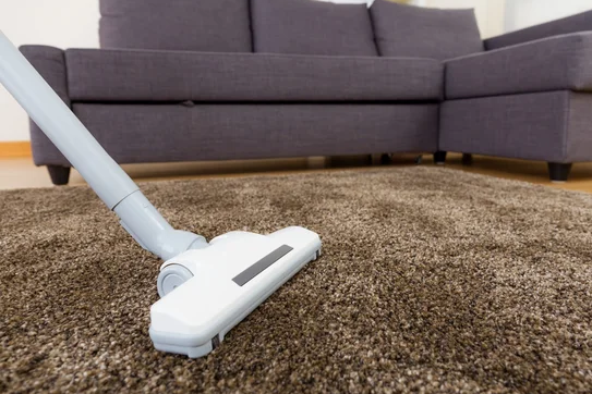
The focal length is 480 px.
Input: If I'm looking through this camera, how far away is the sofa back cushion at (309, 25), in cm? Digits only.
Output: 221.4
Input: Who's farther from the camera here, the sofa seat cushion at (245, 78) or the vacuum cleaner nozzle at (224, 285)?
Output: sofa seat cushion
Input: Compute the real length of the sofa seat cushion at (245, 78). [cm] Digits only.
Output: 132.6
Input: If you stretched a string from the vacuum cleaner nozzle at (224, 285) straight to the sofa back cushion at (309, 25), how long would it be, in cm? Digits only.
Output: 183.7
